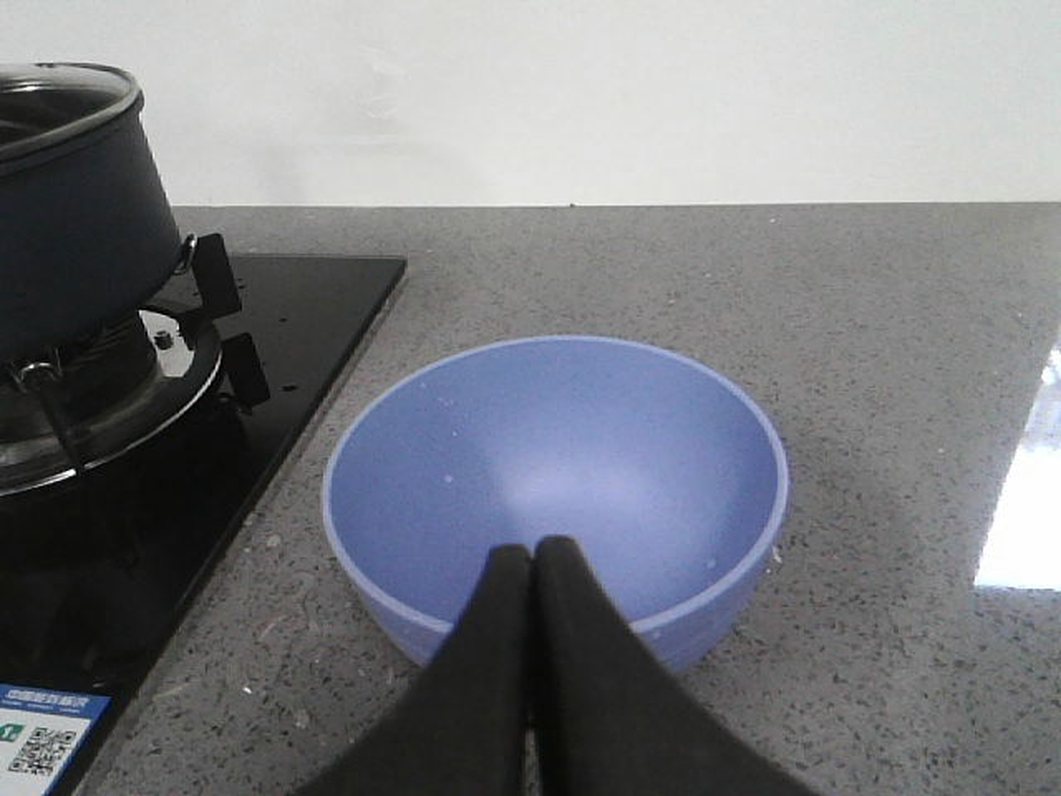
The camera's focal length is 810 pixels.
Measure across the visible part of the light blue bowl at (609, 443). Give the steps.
Physical size ≈ 14.2 cm
Edges: (323, 495), (784, 507)
Size in the image = √((784 - 323)² + (507 - 495)²) = 461 px
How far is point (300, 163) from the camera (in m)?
0.64
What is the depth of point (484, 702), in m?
0.07
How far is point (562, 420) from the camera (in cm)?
33.6
